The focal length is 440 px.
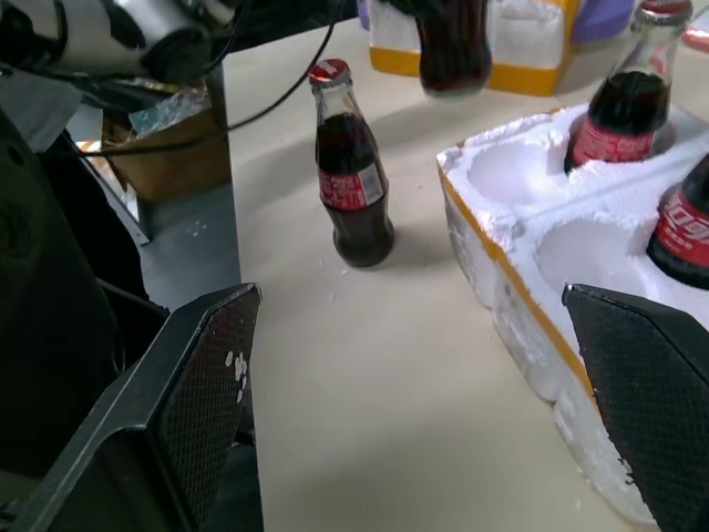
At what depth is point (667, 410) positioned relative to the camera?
0.066 metres

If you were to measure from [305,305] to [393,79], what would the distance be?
366 millimetres

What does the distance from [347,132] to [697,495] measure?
0.282 meters

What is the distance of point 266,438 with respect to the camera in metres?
0.321

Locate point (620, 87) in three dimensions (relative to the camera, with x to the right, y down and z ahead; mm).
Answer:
(176, -116, 278)

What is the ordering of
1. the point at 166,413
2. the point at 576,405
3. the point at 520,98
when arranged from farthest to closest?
the point at 520,98, the point at 576,405, the point at 166,413

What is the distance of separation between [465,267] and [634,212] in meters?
0.123

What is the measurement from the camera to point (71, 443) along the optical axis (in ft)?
0.185

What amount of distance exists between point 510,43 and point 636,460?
512 millimetres

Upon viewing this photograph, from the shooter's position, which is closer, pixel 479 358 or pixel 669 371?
pixel 669 371

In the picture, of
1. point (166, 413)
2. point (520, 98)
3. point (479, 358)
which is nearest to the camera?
point (166, 413)

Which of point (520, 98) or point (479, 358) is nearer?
point (479, 358)

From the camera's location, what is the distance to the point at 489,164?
32.4cm

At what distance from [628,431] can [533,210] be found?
0.759 ft

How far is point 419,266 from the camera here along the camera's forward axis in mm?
391

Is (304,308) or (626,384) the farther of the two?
(304,308)

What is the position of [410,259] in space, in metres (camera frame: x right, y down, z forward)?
(0.056, -0.006, 0.397)

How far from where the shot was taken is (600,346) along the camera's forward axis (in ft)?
0.281

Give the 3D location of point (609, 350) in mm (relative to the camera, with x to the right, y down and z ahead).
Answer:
(50, 16, 82)

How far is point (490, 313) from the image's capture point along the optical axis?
351mm

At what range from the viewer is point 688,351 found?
2.50 inches

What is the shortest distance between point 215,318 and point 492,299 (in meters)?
0.276

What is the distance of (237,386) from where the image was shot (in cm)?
8.4
